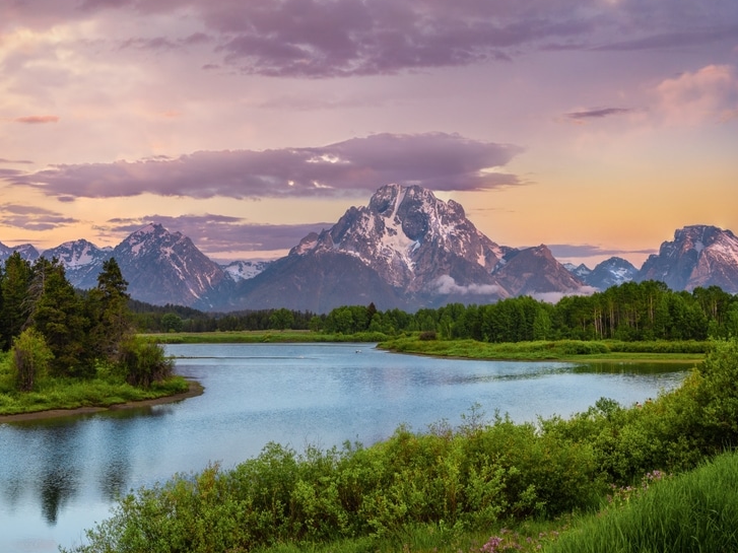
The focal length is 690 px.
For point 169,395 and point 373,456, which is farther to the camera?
point 169,395

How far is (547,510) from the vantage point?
55.6 feet

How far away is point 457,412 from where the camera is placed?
58.2 meters

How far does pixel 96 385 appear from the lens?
69.9m

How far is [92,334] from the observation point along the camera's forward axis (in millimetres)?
77142

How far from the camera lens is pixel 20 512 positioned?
28.2 meters

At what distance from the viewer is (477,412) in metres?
56.1

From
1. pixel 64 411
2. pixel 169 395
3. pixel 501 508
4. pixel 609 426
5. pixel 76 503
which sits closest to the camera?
pixel 501 508

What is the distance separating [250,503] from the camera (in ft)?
58.3

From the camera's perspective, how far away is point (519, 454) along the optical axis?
1835 cm

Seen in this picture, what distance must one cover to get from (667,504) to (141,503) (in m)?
13.2

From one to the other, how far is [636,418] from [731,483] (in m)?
15.3

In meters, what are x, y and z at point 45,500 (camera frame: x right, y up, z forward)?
(-14.69, -10.19, 30.18)

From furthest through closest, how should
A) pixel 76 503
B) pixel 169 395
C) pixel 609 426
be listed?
pixel 169 395
pixel 76 503
pixel 609 426

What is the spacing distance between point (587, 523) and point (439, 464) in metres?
8.20

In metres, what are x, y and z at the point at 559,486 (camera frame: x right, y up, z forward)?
(4.73, -5.25, 17.51)

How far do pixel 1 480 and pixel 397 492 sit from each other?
26859mm

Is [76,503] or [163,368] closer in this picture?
[76,503]

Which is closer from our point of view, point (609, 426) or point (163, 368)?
point (609, 426)

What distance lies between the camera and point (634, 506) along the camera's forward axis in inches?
352

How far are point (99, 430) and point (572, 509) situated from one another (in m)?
43.6

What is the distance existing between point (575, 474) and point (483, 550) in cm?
706

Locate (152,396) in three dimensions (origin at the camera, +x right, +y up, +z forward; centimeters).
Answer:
(-2322, -1287, 7215)
